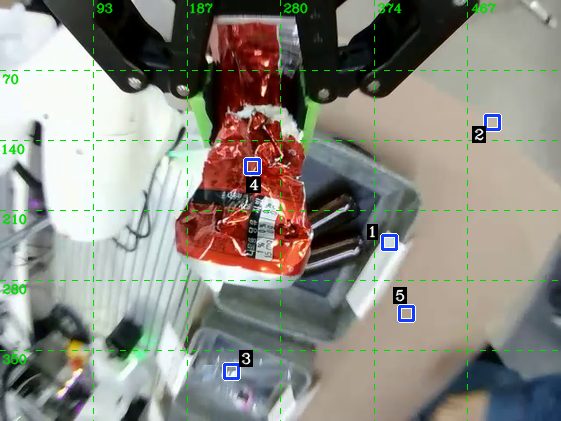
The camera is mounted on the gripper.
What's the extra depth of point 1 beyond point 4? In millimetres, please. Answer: Around 359 millimetres
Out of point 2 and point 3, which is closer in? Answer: Point 2
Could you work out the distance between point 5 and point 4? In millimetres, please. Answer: Around 579 millimetres
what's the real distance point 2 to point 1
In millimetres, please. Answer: Around 274 millimetres
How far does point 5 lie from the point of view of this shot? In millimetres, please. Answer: Around 563 millimetres
